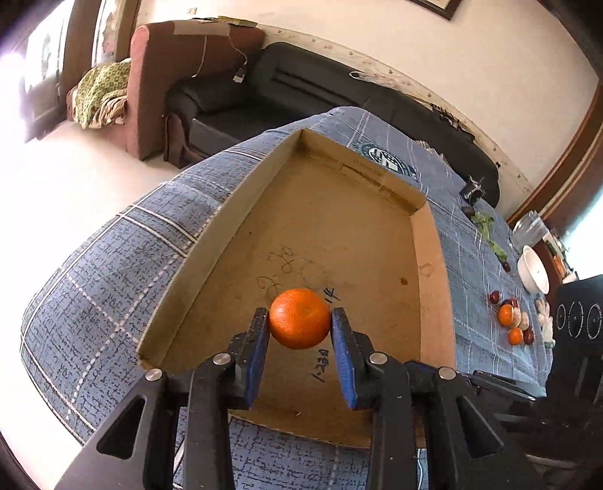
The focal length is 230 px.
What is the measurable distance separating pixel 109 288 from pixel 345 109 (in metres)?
0.631

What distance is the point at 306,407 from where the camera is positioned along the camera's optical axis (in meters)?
0.125

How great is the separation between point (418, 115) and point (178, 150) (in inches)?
57.13

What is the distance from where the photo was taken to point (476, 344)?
21.6 cm

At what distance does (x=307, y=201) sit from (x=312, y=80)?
4.425 ft

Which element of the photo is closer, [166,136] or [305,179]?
[305,179]

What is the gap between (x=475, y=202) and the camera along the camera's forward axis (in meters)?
0.496

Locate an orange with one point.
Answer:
[300, 319]

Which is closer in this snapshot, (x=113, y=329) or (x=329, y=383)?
(x=113, y=329)

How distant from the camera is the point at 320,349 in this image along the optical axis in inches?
5.98

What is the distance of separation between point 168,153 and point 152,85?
49.1cm

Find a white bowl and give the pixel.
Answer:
(533, 270)

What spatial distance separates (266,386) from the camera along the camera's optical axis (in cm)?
12.6

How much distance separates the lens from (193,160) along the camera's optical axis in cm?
115.2

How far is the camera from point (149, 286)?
131mm

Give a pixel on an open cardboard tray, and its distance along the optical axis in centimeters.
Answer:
(241,196), 17.3 centimeters

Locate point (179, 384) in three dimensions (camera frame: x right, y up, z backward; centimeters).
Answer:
(-4.5, -4.8, -6.7)

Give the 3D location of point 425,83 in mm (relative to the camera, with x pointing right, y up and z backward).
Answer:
(813, 1113, -1040)

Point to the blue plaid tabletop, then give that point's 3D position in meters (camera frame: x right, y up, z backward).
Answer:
[113, 264], at (-0.132, -0.007, -0.125)

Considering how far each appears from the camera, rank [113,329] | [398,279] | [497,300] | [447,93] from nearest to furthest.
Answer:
1. [113,329]
2. [398,279]
3. [497,300]
4. [447,93]

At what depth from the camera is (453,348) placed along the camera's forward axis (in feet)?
0.494
